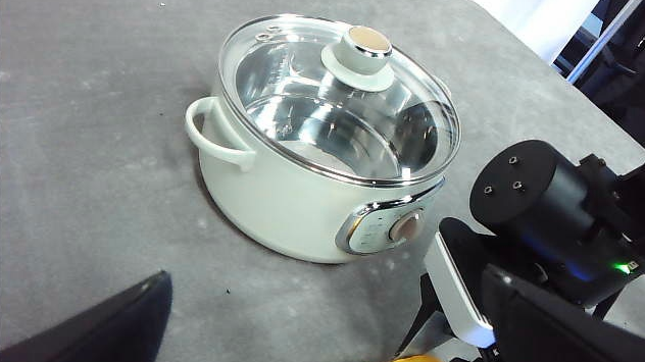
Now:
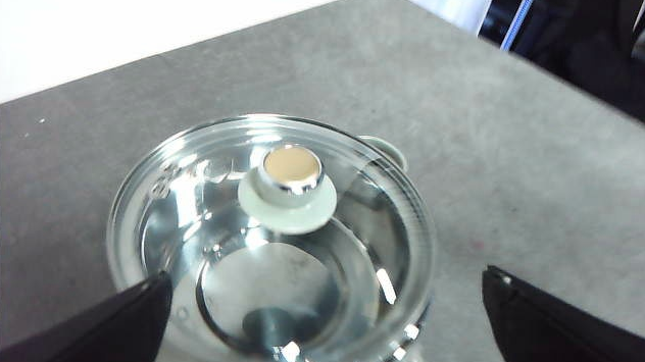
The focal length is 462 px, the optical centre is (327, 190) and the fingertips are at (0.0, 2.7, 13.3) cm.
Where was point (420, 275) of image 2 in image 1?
[440, 160]
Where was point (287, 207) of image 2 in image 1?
[355, 71]
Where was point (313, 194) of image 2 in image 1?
[377, 66]
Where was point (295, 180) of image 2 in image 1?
[368, 47]
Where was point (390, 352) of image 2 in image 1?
[402, 194]
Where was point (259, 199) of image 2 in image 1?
[337, 61]
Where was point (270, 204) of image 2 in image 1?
[344, 66]
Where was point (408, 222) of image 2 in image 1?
[440, 132]
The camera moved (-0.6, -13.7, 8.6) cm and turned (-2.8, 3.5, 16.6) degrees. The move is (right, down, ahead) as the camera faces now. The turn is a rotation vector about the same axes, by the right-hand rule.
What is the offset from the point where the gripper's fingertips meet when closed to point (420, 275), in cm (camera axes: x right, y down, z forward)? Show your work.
In image 1: (440, 160)
Lens distortion: small
Corrected for the turn = (440, 160) rotated by (2.8, -3.5, -16.6) degrees = (395, 111)
Parallax in y = 111 - 275 = -164 px
Pixels from centre = 111 - 190 = -79 px
Depth = (focal length · move down - pixels from centre · move ahead) / parallax = (462 · (-13.7) - (-79) · 8.6) / (-164) = (-6329.4 - (-679.4)) / (-164) = -5650 / (-164) = 34.5 cm
Right of the camera = (x - centre x) · depth / focal length = (420 - 327) · 34.5 / 462 = 6.9 cm
Down from the camera = (y - centre y) · depth / focal length = (275 - 190) · 34.5 / 462 = 6.3 cm
Offset = (right, down, depth) - fingertips = (6.9, 6.3, 34.5) - (0.0, 2.7, 13.3) = (6.9, 3.6, 21.2) cm
Between the fingers? no
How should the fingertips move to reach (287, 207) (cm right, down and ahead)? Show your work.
In image 1: (355, 71)
Lens distortion: small
Corrected for the turn = (355, 71) rotated by (2.8, -3.5, -16.6) degrees = (288, 48)
Parallax in y = 48 - 207 = -159 px
Pixels from centre = 48 - 190 = -142 px
Depth = (focal length · move down - pixels from centre · move ahead) / parallax = (462 · (-13.7) - (-142) · 8.6) / (-159) = (-6329.4 - (-1221.2)) / (-159) = -5108.2 / (-159) = 32.1 cm
Right of the camera = (x - centre x) · depth / focal length = (287 - 327) · 32.1 / 462 = -2.8 cm
Down from the camera = (y - centre y) · depth / focal length = (207 - 190) · 32.1 / 462 = 1.2 cm
Offset = (right, down, depth) - fingertips = (-2.8, 1.2, 32.1) - (0.0, 2.7, 13.3) = (-2.8, -1.5, 18.8) cm
Between the fingers? no
